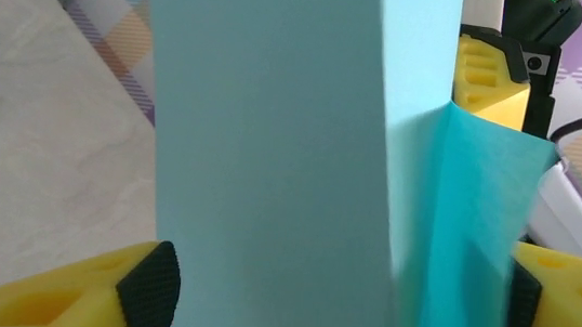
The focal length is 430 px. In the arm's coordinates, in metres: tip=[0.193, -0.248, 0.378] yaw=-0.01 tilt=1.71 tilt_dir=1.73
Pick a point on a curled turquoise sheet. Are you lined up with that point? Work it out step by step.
Curled turquoise sheet: pixel (489, 170)
Going straight down, the gripper lands: below the image
Gap right in the image ≈ 0.004 m
Gap up in the image ≈ -0.004 m
Image right, in the arm's axes = (cos(yaw), sin(yaw)) = (cos(-0.01), sin(-0.01)) = (1.000, -0.010)
Image up, in the arm's axes = (-sin(yaw), cos(yaw)) = (0.010, 1.000)
Move = gap right · image right + gap up · image up = 0.004 · (1.000, -0.010) + (-0.004) · (0.010, 1.000) = (0.004, -0.004) m
Target = tip + move = (0.193, -0.248) + (0.004, -0.004) = (0.197, -0.252) m
Distance to move = √(0.004² + (-0.004)²) = 0.006 m
Lined up (within 0.02 m)? 0.006 < 0.02, so yes
